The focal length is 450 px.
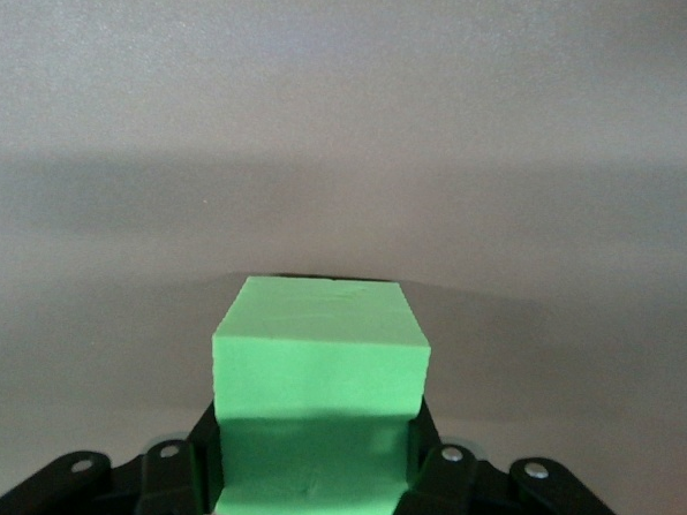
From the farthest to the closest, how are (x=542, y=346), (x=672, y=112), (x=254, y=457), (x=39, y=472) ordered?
1. (x=542, y=346)
2. (x=672, y=112)
3. (x=254, y=457)
4. (x=39, y=472)

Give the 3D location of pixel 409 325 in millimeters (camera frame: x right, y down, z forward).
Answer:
(20, 21, 137)

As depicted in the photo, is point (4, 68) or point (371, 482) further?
point (4, 68)

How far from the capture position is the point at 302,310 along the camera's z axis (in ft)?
0.46

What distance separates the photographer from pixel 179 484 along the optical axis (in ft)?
0.32

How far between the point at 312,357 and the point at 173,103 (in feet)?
0.36

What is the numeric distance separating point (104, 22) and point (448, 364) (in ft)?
0.62

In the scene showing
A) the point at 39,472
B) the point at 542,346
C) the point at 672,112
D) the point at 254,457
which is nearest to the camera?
the point at 39,472

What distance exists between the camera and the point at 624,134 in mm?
161

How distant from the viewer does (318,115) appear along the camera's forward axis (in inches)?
6.48

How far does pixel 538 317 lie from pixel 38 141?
0.21 m

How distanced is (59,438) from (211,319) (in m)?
0.11

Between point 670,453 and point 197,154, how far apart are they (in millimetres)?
248

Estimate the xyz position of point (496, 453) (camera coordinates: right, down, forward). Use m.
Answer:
(0.072, 0.093, 0.210)

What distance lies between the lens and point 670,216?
169 millimetres

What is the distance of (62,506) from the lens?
0.09m

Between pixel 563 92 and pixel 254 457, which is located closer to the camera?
pixel 254 457

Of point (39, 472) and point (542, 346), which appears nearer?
point (39, 472)

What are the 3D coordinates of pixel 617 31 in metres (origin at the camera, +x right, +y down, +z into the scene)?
(0.093, -0.077, 0.150)

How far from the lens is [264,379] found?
122 mm

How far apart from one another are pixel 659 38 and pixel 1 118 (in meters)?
0.24

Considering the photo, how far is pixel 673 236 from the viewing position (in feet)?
0.56

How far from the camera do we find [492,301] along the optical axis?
0.604 ft
